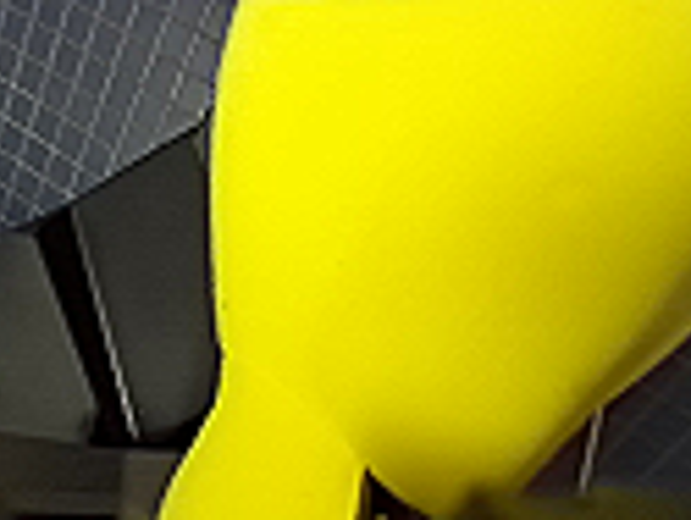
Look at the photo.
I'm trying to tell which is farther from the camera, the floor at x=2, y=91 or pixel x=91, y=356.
floor at x=2, y=91

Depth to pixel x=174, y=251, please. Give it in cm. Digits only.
42.1

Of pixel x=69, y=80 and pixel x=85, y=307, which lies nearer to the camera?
pixel x=85, y=307

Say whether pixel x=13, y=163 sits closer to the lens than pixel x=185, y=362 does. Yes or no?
No

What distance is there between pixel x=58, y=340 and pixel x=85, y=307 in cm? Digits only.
3.8

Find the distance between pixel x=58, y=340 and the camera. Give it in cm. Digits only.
43.3

